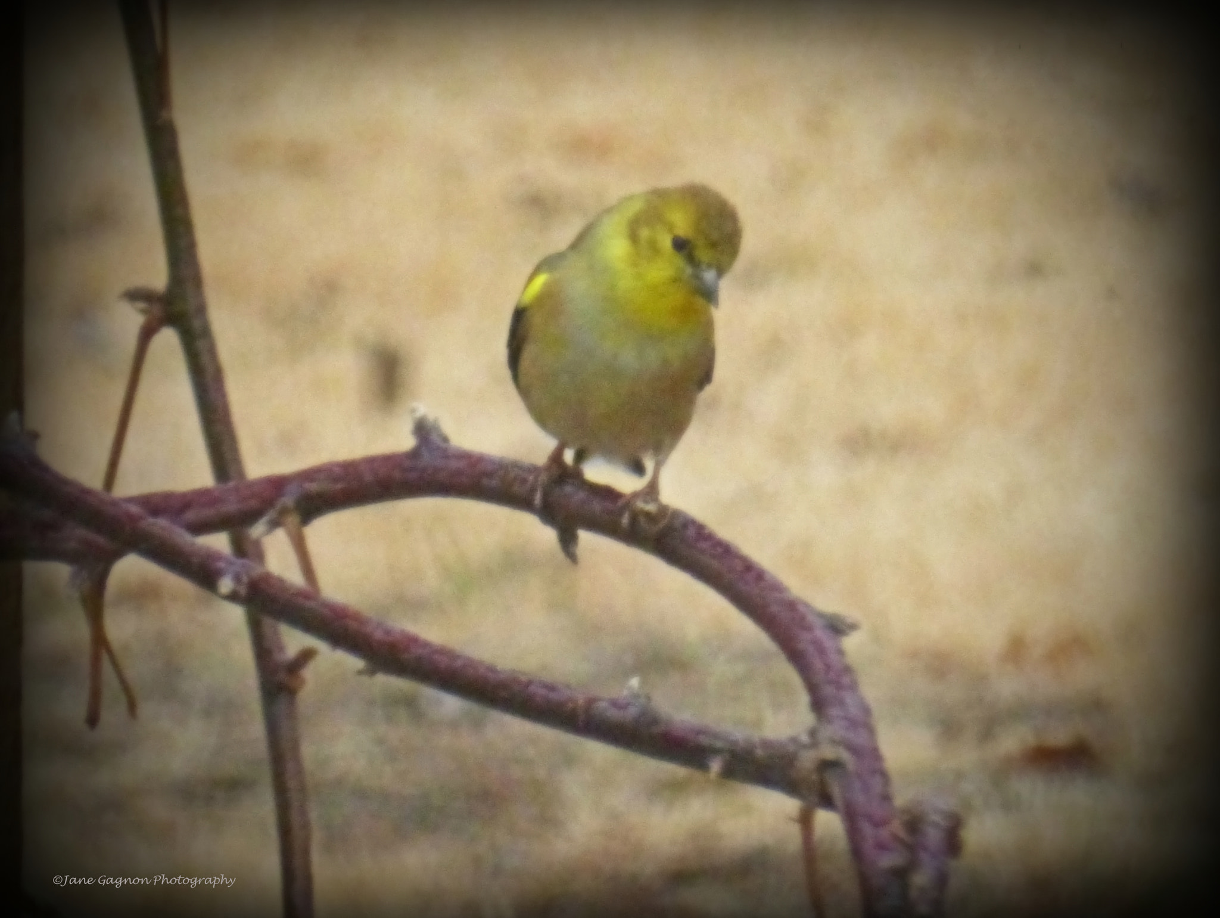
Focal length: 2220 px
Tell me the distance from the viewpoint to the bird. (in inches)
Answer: Somewhere near 24.1 inches.
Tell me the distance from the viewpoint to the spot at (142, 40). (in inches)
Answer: Somewhere near 18.7 inches.
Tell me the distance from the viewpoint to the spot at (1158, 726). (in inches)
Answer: Somewhere near 32.8 inches.
